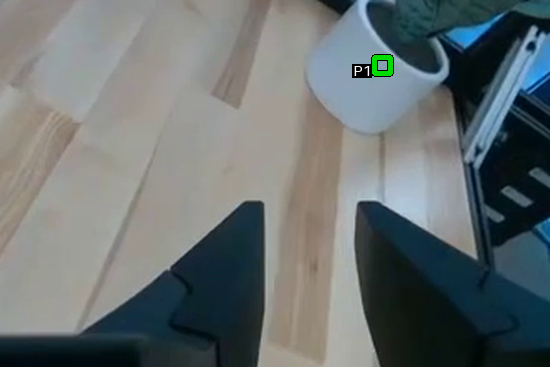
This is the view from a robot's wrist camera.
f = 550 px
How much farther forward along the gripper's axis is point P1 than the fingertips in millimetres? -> about 306 mm
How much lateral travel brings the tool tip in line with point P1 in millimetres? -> right by 77 mm
